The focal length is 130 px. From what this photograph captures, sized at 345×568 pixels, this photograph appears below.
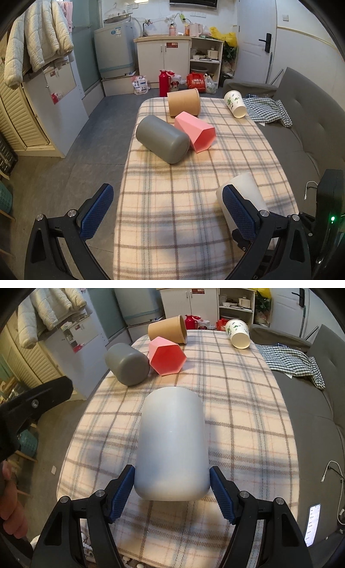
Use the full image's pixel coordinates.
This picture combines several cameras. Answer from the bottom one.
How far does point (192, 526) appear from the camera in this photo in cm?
12.1

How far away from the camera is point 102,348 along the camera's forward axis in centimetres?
109.9

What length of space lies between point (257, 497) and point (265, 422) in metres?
0.110

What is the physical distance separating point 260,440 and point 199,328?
1622mm

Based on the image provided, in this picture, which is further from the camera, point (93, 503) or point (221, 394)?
point (221, 394)

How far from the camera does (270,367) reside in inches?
19.57

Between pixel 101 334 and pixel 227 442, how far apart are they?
1654 millimetres

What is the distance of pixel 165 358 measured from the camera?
0.692ft

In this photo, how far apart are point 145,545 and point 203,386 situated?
25.3 cm

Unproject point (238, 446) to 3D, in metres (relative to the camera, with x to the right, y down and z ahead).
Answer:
(0.086, 0.018, 0.158)

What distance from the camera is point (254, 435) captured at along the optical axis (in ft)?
0.525

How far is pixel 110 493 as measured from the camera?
0.239 feet

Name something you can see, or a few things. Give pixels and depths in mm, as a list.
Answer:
- brown kraft-paper cup (167, 331): 257 mm
- woven plaid tablecloth (237, 408): 185 mm
- rounded grey plastic cup (127, 363): 196 mm
- leaf-printed white paper cup (238, 334): 232 mm
- faceted hexagonal pink cup (167, 357): 211 mm

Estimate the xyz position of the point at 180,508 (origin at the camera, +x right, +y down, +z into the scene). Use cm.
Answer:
(0.9, 8.7, 13.4)

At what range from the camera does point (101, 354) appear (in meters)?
1.106

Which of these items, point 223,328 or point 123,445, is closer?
point 123,445

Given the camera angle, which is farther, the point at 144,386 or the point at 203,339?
the point at 203,339

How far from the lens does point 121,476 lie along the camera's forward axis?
92 mm
